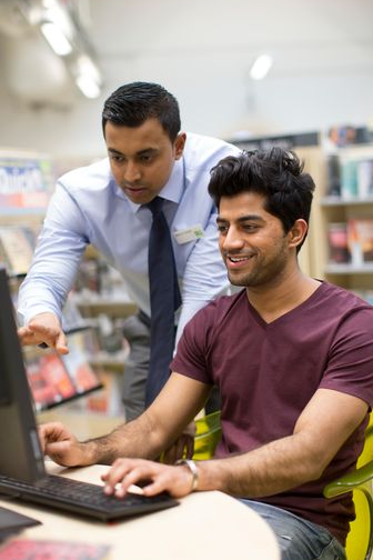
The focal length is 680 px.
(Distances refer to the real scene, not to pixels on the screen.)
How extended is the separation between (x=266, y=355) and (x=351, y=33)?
682 centimetres

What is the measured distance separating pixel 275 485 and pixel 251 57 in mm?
7032

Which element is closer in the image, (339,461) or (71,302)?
(339,461)

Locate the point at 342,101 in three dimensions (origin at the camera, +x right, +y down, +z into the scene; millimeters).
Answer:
(1743, -1991, 7582)

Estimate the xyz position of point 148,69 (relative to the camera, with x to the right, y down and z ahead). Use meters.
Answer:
(-0.45, -2.46, 7.93)

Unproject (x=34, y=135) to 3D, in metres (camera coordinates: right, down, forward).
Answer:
(-1.83, -1.75, 8.21)

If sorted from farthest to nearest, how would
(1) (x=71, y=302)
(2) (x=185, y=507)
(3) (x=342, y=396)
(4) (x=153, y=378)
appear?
(1) (x=71, y=302)
(4) (x=153, y=378)
(3) (x=342, y=396)
(2) (x=185, y=507)

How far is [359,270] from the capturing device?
179 inches

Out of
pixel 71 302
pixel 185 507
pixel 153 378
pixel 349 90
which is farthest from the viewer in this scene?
pixel 349 90

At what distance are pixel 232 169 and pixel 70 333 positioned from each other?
2.63m

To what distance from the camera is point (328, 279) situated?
15.9 ft

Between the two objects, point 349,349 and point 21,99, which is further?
point 21,99

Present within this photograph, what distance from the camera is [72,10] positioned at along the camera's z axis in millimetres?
6467

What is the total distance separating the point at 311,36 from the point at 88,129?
278 centimetres

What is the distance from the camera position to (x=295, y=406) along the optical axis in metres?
1.54

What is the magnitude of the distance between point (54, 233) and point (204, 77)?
20.0 ft

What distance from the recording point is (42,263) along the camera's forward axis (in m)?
2.13

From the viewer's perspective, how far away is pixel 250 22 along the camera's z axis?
7649mm

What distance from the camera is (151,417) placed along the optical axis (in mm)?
1587

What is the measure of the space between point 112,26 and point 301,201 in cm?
687

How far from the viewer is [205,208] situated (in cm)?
213

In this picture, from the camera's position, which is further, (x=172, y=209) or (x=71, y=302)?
(x=71, y=302)

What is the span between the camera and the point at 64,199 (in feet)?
7.20
